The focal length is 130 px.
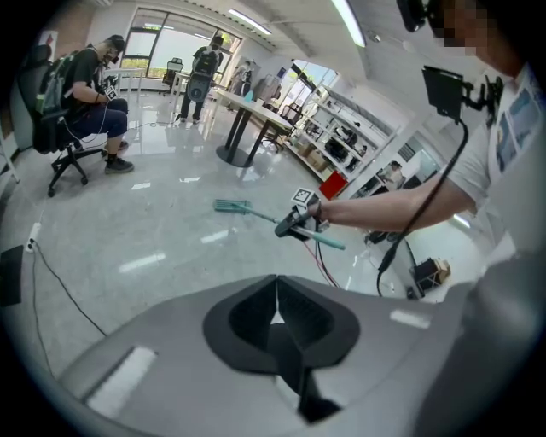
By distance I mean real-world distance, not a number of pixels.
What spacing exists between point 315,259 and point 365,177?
6.789 feet

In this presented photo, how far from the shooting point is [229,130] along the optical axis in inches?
81.95

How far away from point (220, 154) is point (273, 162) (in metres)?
0.89

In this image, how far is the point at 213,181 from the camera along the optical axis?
1.14 metres

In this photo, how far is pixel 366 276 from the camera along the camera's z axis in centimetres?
140.0

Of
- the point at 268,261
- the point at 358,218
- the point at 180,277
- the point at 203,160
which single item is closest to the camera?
the point at 358,218

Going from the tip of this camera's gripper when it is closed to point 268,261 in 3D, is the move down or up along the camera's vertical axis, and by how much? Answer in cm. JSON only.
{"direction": "down", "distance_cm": 27.4}

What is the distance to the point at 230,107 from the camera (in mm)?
3204

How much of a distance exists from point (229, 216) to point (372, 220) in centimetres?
93.9

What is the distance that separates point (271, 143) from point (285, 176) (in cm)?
124.1

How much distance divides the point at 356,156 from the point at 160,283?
2845 millimetres

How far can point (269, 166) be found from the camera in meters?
1.88

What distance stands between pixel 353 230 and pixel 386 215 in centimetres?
204.6

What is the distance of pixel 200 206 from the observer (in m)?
0.92

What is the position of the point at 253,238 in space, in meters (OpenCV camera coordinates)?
(-0.153, 0.162, 0.992)

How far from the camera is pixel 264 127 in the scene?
4.543 feet

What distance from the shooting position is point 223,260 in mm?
783

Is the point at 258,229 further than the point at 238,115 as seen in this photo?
No

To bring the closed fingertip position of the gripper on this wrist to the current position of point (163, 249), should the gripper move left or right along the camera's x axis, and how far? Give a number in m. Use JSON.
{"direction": "left", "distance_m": 0.659}

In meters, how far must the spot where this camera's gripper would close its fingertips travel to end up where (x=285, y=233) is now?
0.31

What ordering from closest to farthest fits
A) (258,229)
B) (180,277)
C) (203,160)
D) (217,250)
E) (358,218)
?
(358,218) → (180,277) → (217,250) → (258,229) → (203,160)

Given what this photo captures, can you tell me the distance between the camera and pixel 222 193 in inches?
43.70

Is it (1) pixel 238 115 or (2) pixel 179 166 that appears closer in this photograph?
(2) pixel 179 166

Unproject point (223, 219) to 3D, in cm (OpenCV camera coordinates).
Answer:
(-38.7, 1.5, 95.5)

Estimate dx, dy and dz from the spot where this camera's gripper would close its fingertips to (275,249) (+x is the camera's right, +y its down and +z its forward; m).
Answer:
(0.007, 0.205, 0.917)

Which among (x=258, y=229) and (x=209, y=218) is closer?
(x=209, y=218)

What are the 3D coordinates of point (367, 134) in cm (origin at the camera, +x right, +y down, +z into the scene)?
(162.1, -144.3, 170.3)
